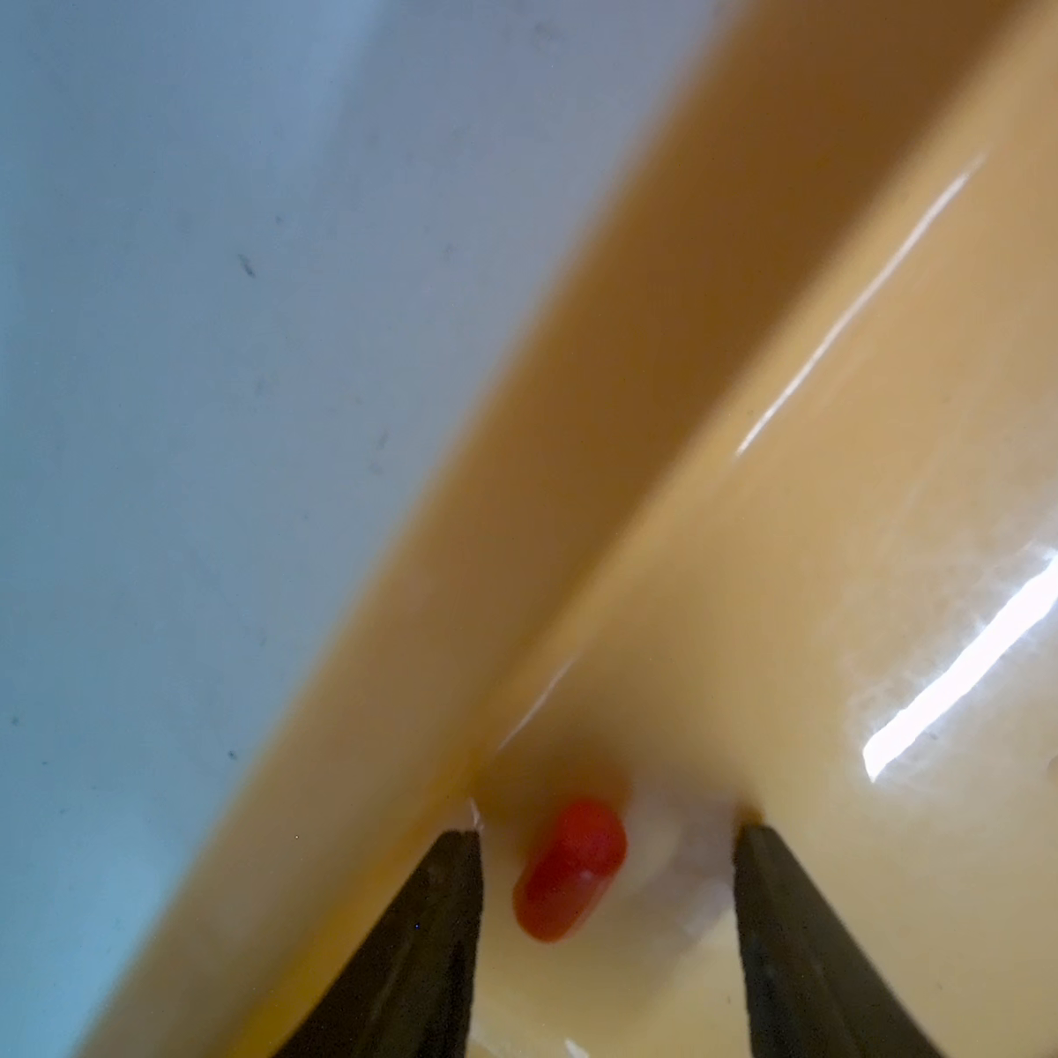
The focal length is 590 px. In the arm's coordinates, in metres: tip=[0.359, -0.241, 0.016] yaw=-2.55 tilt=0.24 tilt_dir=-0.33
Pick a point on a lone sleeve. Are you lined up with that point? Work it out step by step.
Lone sleeve: at (569, 882)
Spot straight below the gripper: (610, 857)
Offset right in the picture ≈ -0.007 m
Offset up in the picture ≈ -0.003 m
Picture right, in the arm's axes = (cos(yaw), sin(yaw)) = (cos(-2.55), sin(-2.55)) = (-0.830, -0.558)
Picture up, in the arm's axes = (-sin(yaw), cos(yaw)) = (0.558, -0.830)
Move = offset right × picture right + offset up × picture up = -0.007 × (-0.830, -0.558) + (-0.003) × (0.558, -0.830) = (0.004, 0.006) m
New position = tip + move = (0.359, -0.241) + (0.004, 0.006) = (0.363, -0.235) m
Distance to move = √(0.004² + 0.006²) = 0.007 m
Lined up (within 0.02 m)? 0.007 < 0.02, so yes
